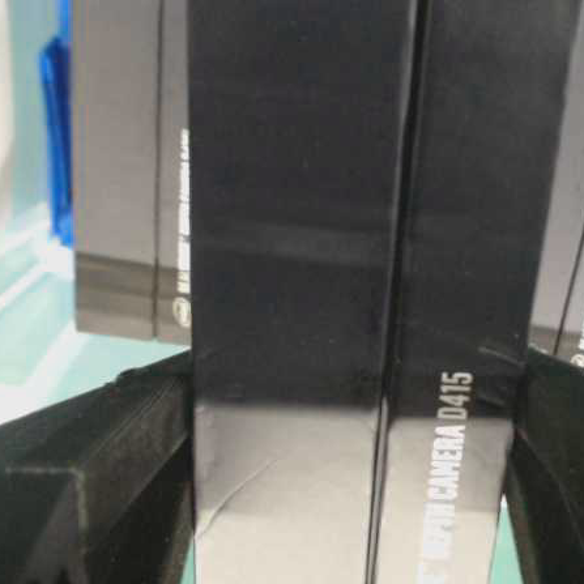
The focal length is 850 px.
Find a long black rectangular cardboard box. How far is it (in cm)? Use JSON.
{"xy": [301, 84], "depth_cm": 10.9}
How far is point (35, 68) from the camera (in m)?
0.35
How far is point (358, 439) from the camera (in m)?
0.14
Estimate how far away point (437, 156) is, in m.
0.11
